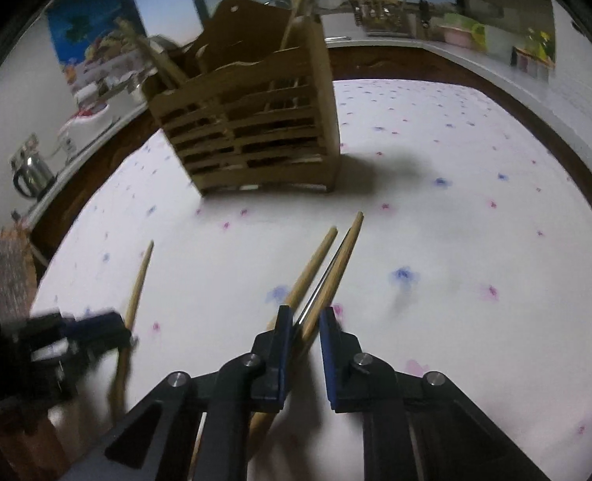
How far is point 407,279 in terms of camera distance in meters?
0.13

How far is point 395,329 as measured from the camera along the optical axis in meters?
0.11

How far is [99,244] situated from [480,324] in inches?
15.43

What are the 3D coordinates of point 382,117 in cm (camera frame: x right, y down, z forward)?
(10.9, -16.0, 26.8)

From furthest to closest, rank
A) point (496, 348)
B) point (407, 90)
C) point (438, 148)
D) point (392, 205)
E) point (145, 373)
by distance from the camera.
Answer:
point (407, 90) > point (438, 148) > point (392, 205) > point (145, 373) > point (496, 348)

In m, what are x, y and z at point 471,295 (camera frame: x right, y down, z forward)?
(0.101, 0.031, 0.109)

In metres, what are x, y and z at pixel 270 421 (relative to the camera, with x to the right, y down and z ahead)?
(-0.014, 0.089, 0.094)

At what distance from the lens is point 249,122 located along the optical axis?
0.16m

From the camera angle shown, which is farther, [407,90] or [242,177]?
[407,90]

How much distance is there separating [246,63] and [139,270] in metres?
0.19

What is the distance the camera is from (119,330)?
128mm

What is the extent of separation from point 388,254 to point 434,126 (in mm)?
207

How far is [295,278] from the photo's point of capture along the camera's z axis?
14.7cm

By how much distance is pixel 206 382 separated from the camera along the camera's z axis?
0.07m

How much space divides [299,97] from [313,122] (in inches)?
0.80

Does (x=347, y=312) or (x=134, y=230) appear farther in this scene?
(x=134, y=230)

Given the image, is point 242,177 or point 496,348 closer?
point 496,348

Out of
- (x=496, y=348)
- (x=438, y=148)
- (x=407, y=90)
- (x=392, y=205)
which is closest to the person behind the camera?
(x=496, y=348)

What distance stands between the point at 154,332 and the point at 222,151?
0.508 ft

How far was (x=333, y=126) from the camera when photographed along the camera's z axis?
0.594 ft

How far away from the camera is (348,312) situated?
4.90 inches

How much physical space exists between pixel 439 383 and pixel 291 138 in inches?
6.89

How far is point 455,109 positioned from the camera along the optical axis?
0.860 ft
